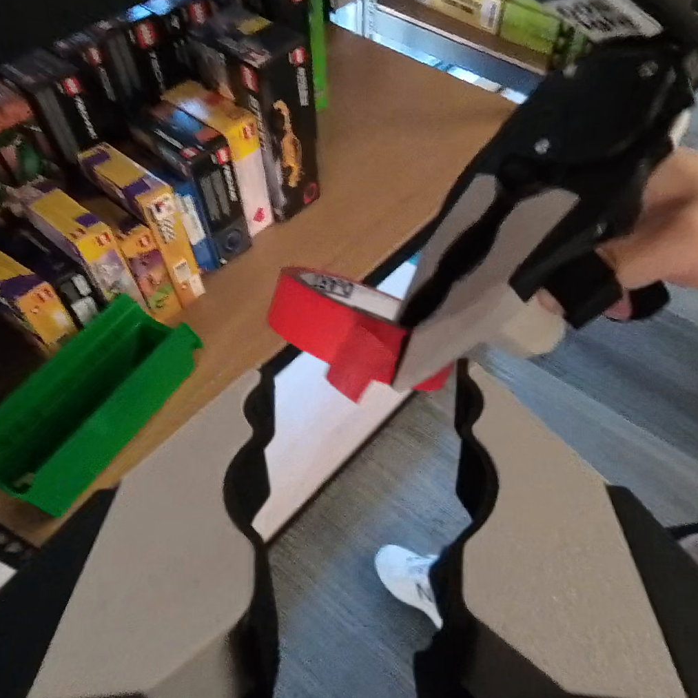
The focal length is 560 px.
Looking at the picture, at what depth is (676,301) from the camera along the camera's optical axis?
5.812 ft

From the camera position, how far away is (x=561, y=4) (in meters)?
0.225

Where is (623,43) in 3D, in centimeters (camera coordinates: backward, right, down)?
(-23.2, 10.9, -11.7)

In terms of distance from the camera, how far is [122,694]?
5.9cm

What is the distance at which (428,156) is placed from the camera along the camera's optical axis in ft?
3.648

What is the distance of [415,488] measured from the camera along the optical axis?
138.1 centimetres

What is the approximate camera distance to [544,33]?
1320mm

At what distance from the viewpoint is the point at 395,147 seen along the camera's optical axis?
3.707ft

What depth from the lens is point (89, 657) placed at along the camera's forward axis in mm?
64

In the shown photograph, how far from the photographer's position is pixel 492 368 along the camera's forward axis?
161.5 cm
